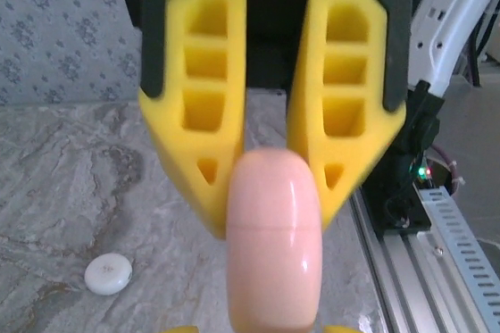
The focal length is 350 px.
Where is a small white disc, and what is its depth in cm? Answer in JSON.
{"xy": [109, 272], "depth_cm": 37.6}
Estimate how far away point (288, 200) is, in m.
0.073
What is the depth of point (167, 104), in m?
0.084
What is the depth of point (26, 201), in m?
0.480
